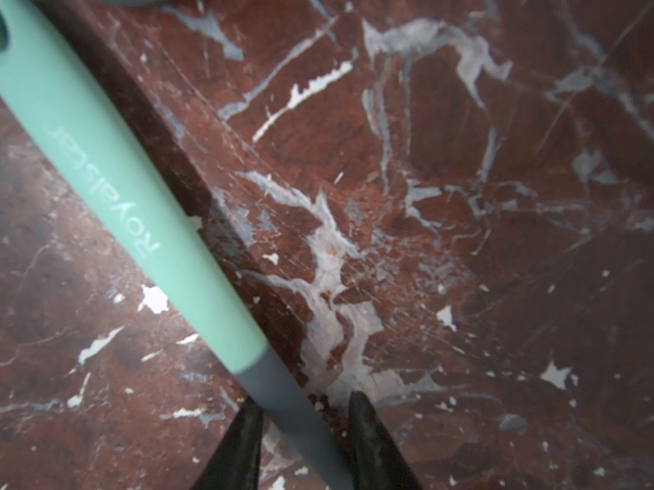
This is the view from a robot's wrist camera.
<question>Depth estimate for the skimmer at column 110, row 191, please. Reply in plain English.</question>
<answer>It's 6 centimetres away.</answer>
<question>Are the camera and the surface at column 283, row 231 separated by more than 5 centimetres?</question>
<answer>yes</answer>
<question>Report the depth value at the surface at column 366, row 168. Reply in plain English.</question>
<answer>Roughly 8 centimetres from the viewpoint.</answer>
<question>Tell me how far into the scene the surface at column 111, row 360 sits, measured from the camera. Reply in plain English.</question>
<answer>That's 8 centimetres.</answer>
<question>closest to cam between the surface at column 510, row 263 and the surface at column 233, row 32? Reply in plain English.</question>
<answer>The surface at column 233, row 32, I think.</answer>
<question>Given 20 centimetres, is the surface at column 471, row 87 nearer the camera than that?</question>
<answer>yes</answer>
<question>Please estimate how far the skimmer at column 110, row 191 lies from the surface at column 510, row 263. Reply in plain English.</question>
<answer>Roughly 12 centimetres.</answer>
<question>how far is it the surface at column 283, row 231 to the surface at column 366, row 168
Reply in plain English.</question>
<answer>My estimate is 3 centimetres.</answer>
